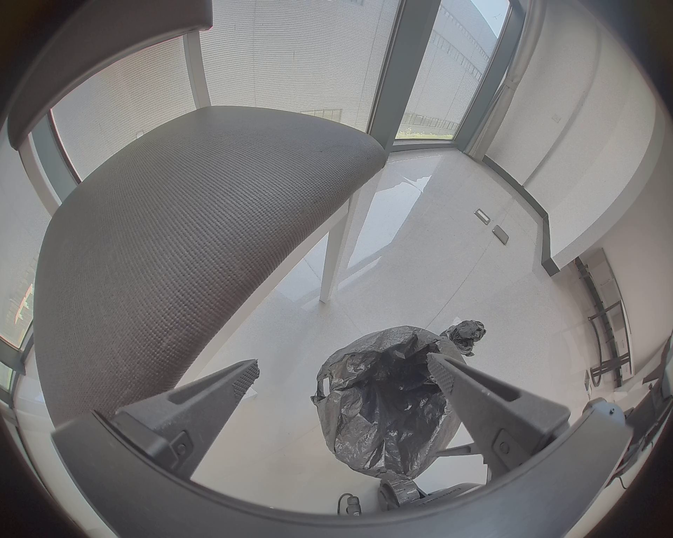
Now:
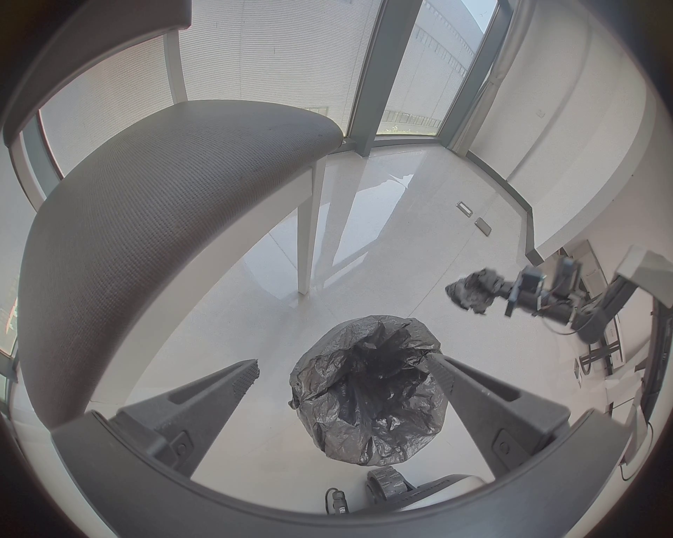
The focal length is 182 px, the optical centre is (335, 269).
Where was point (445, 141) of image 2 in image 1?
[461, 145]
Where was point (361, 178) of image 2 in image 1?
[379, 183]
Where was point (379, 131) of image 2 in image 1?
[397, 136]
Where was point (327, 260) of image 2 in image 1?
[348, 268]
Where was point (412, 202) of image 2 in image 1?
[430, 209]
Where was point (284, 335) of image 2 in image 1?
[304, 342]
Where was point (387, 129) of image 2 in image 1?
[401, 131]
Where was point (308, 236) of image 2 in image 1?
[338, 250]
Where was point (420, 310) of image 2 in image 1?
[439, 320]
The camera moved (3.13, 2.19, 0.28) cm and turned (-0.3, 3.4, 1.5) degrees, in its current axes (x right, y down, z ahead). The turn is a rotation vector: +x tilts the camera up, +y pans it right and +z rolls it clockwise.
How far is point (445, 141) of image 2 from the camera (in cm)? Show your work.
Match in image 1: (461, 145)
Lens distortion: too large to triangulate
Depth ≈ 165.7 cm
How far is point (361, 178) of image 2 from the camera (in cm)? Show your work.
Match in image 1: (379, 183)
Lens distortion: too large to triangulate
Depth ≈ 89.5 cm
